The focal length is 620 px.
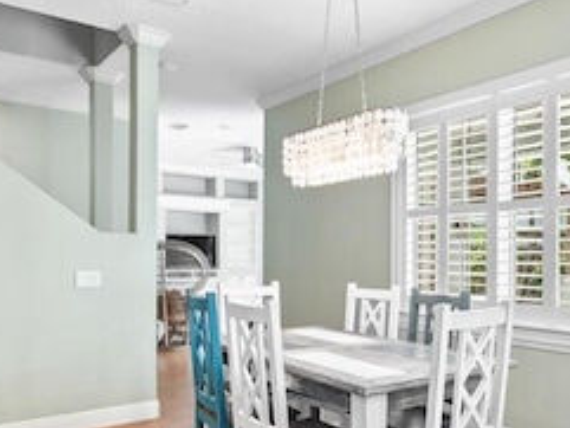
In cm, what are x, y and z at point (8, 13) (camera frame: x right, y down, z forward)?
(-200, -147, 504)

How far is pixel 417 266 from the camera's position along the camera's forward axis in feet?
15.0

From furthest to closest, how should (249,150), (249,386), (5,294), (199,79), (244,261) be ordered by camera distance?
(244,261) → (249,150) → (199,79) → (5,294) → (249,386)

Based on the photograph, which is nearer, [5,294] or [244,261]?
[5,294]

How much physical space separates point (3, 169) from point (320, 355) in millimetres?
2625

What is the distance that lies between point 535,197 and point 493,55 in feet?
3.27

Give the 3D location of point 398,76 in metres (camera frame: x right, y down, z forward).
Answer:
(0.91, -1.05, 4.82)

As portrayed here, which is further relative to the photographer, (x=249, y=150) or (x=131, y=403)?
(x=249, y=150)

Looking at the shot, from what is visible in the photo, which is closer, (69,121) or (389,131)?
(389,131)

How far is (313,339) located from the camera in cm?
336

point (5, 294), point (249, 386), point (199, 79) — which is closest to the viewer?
point (249, 386)

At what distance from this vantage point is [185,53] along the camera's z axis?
530 centimetres

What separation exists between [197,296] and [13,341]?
191 centimetres

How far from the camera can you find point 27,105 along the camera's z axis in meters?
6.88

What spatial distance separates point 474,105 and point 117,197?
148 inches

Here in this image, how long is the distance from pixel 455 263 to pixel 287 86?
8.73 feet

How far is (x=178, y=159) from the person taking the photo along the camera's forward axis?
1039 centimetres

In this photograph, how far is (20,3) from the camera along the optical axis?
14.5 ft

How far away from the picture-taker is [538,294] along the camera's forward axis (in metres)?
3.62

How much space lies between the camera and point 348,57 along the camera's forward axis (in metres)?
5.25

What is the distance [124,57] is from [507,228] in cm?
339

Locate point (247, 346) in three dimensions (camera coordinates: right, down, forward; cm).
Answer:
(-14, 56, 260)

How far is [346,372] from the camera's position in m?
2.41
